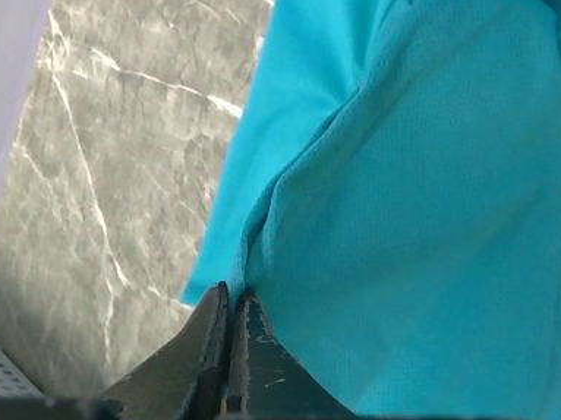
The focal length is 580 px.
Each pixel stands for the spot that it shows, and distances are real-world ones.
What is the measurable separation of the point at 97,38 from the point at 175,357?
0.34m

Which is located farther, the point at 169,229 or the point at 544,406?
the point at 169,229

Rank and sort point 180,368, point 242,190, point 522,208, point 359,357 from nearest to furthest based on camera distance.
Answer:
point 180,368 < point 359,357 < point 522,208 < point 242,190

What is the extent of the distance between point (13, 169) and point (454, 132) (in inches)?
14.41

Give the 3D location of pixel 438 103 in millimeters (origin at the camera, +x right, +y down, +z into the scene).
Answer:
(57, -38, 210)

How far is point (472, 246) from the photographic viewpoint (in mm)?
226

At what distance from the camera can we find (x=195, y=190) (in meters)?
0.35

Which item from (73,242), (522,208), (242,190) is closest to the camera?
(522,208)

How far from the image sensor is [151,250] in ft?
1.22

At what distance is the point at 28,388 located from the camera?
43.7 cm

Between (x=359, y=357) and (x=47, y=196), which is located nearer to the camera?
(x=359, y=357)

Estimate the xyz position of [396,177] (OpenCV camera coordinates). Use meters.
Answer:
(0.040, -0.011, 0.202)

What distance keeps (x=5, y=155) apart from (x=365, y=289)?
36.1 centimetres

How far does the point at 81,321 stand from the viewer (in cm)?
41.9

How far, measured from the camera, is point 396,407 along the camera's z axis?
21.7cm

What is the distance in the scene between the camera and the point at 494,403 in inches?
8.92

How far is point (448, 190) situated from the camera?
0.21m

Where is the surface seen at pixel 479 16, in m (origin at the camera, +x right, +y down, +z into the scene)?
(0.072, -0.070, 0.212)

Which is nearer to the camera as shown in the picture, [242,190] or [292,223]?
[292,223]

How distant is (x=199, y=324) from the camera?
0.12 meters

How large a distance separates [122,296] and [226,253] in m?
0.11

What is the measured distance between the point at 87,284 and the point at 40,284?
2.32 inches

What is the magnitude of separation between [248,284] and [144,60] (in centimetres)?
24.3
